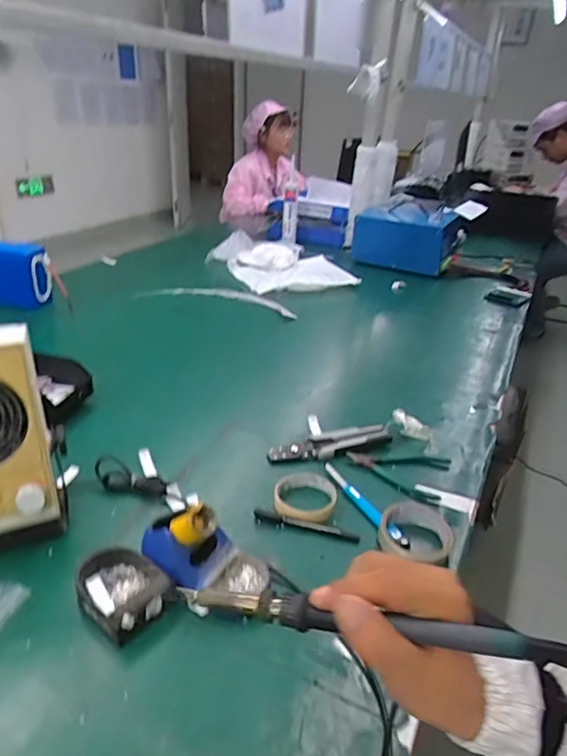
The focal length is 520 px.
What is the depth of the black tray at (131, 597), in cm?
55.4
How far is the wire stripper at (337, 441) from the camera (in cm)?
83.0
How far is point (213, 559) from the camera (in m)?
0.544
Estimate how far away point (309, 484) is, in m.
0.711
